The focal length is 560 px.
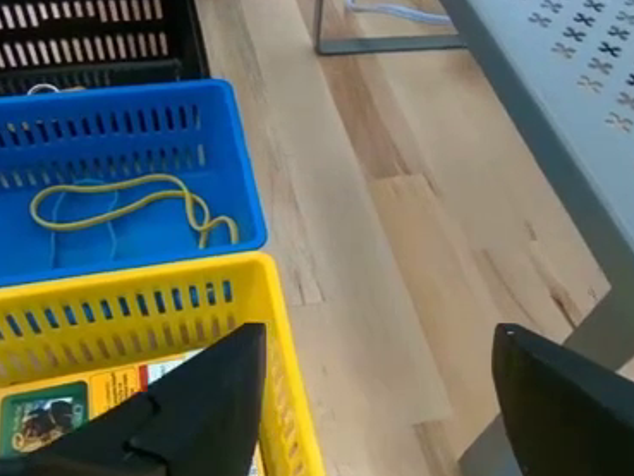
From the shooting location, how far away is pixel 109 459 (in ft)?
0.19

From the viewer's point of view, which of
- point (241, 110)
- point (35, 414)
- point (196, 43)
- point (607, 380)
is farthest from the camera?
point (241, 110)

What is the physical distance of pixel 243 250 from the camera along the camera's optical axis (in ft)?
0.76

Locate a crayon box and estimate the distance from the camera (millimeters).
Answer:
(35, 420), 223 millimeters

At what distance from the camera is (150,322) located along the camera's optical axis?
0.24 metres

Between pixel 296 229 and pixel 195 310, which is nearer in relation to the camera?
pixel 195 310

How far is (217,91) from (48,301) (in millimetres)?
137

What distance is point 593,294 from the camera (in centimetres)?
30.0

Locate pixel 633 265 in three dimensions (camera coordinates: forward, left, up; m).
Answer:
(0.122, -0.070, -0.006)

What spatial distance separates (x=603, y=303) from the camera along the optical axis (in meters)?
0.13

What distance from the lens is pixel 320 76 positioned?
0.40 meters

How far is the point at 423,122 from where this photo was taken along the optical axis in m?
0.38

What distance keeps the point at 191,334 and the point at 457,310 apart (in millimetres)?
135

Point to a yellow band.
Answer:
(128, 205)

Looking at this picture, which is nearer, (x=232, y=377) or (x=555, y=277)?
(x=232, y=377)

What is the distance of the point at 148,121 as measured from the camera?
0.30 meters

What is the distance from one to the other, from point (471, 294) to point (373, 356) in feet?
0.22

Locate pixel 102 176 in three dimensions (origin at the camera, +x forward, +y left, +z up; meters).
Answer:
(0.313, 0.120, 0.034)

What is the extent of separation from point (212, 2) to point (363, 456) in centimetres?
36.3
